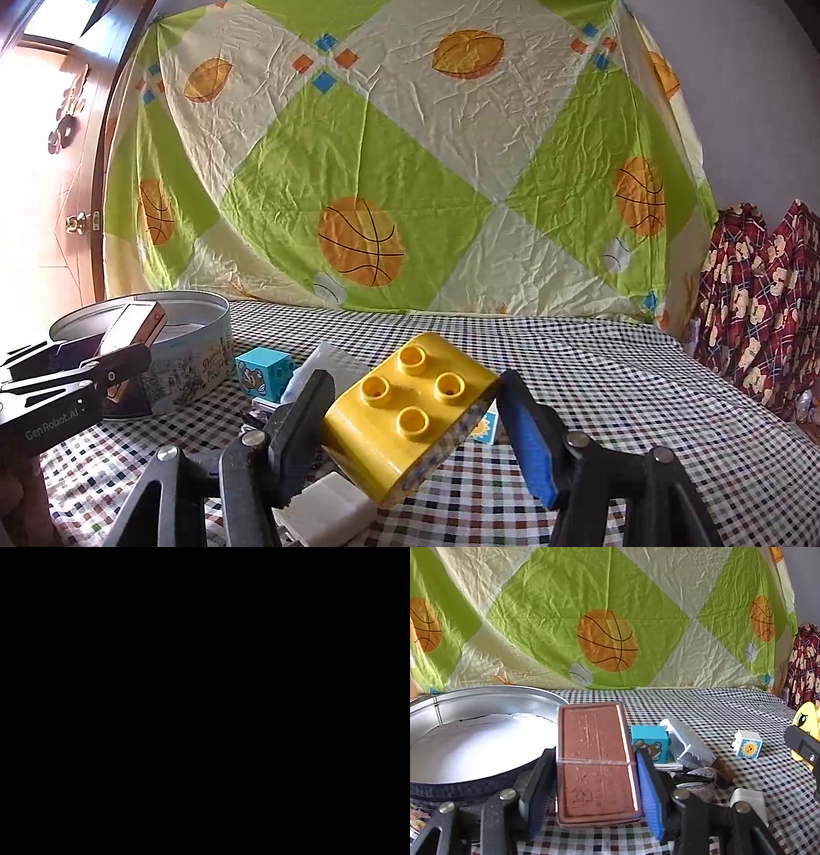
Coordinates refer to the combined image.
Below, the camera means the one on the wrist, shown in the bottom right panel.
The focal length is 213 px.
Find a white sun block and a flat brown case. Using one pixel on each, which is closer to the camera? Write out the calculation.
White sun block: pixel (747, 744), depth ≈ 24.9 cm
Flat brown case: pixel (597, 764), depth ≈ 10.7 cm
Compare the depths: 10.7 < 24.9
Closer: flat brown case
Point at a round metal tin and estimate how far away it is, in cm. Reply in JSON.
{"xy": [469, 737], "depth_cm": 28.5}
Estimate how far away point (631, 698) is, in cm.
50.8
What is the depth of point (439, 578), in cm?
38.9
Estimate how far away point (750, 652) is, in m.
0.55
